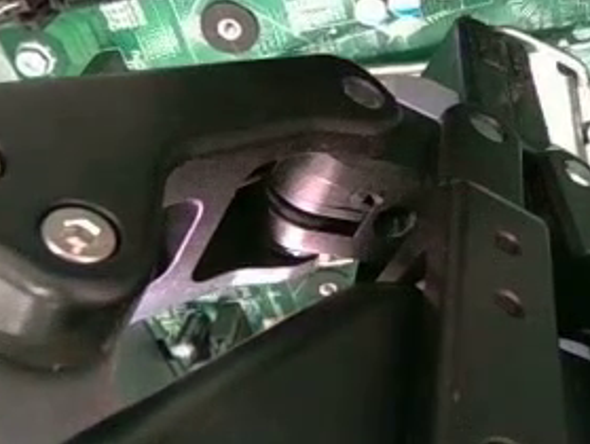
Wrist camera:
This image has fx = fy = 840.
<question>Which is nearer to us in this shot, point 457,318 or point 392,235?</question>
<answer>point 457,318</answer>
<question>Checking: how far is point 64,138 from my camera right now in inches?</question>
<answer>3.3 inches</answer>
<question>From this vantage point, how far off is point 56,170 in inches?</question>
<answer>3.2 inches</answer>
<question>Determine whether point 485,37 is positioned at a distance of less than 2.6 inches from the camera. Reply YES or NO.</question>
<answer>NO</answer>
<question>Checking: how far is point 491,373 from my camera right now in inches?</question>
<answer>2.9 inches</answer>
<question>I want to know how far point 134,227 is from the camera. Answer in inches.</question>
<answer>3.1 inches</answer>
